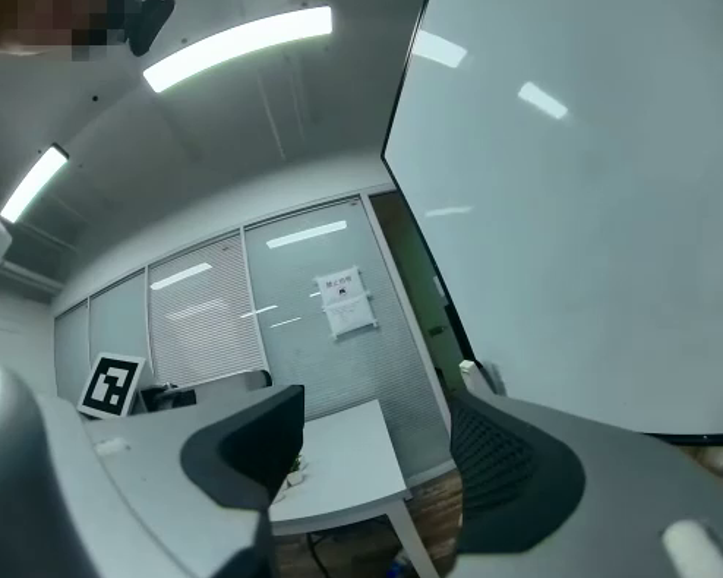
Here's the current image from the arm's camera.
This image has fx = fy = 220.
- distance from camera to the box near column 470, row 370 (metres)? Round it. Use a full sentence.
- From where the picture was taken, the box near column 470, row 370 is about 0.5 metres away.
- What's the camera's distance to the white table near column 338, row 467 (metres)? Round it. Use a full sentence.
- From where the picture was taken, the white table near column 338, row 467 is about 0.6 metres away.
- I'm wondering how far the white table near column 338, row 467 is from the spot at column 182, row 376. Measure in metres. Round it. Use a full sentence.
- The real-world distance between the spot at column 182, row 376 and the white table near column 338, row 467 is approximately 1.6 metres.
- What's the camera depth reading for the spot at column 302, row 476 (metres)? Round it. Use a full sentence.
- The distance between the lens and the spot at column 302, row 476 is 0.6 metres.
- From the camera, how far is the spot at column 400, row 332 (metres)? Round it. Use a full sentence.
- The picture puts the spot at column 400, row 332 at a depth of 1.5 metres.
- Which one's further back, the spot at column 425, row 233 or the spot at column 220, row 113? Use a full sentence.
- Of the pair the spot at column 425, row 233 and the spot at column 220, row 113, the one farther out is the spot at column 220, row 113.
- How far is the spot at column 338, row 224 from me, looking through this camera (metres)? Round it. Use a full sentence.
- The camera is separated from the spot at column 338, row 224 by 1.8 metres.
